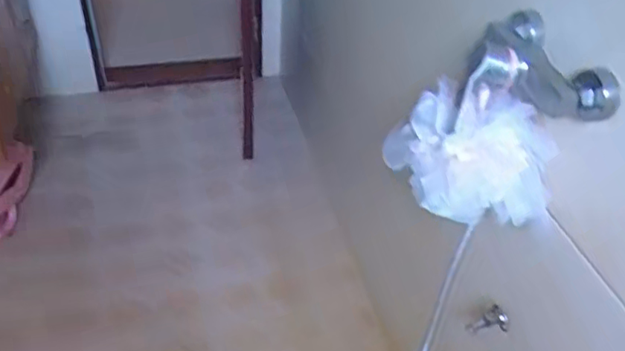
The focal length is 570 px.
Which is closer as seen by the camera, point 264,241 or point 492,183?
point 492,183

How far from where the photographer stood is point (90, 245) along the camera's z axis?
1.735 m

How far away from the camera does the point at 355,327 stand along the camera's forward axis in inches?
63.36

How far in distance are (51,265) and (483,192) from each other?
1.395m

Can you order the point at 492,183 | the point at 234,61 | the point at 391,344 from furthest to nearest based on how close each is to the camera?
the point at 234,61
the point at 391,344
the point at 492,183

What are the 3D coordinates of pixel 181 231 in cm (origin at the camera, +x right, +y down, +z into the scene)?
(-42.2, 18.0, 184.4)

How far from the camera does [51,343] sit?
60.52 inches

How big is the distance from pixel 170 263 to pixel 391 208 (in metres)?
0.690

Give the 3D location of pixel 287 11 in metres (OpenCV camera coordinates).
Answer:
(-0.103, -0.675, 2.364)

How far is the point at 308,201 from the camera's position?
5.777 ft

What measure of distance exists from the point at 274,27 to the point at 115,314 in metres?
1.712

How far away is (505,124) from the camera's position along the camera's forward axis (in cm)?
69.9

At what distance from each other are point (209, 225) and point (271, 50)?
126.3cm

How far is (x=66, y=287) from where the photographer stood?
65.20 inches

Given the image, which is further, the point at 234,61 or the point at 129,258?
the point at 234,61

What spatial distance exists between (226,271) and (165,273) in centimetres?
18.5

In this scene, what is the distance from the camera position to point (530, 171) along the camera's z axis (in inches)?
29.38

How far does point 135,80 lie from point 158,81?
0.283 ft

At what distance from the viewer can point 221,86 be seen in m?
2.370

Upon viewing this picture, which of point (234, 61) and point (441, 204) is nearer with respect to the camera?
point (441, 204)

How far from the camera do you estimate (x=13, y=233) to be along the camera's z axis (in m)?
1.611

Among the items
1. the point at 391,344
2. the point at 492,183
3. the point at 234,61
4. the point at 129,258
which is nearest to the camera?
the point at 492,183

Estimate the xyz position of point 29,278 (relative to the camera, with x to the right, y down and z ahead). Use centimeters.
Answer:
(-83.1, 30.3, 168.7)
